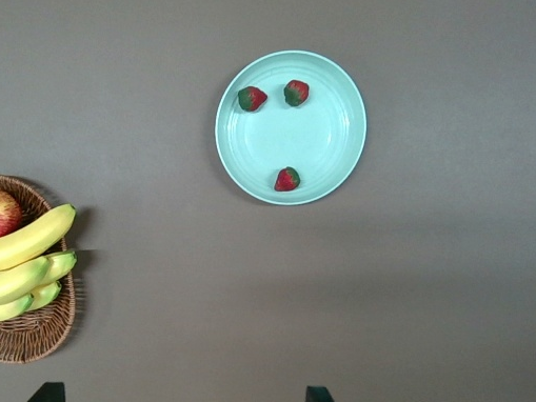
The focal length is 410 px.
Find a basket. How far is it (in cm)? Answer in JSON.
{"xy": [30, 337], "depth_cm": 61.6}
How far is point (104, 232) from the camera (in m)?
0.596
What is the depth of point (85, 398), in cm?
64.4
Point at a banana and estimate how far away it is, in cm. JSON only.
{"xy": [3, 253], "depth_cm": 52.1}
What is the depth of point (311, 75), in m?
0.542
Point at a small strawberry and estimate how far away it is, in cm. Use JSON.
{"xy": [252, 97], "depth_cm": 52.5}
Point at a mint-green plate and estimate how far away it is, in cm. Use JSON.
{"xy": [315, 137], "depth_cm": 55.8}
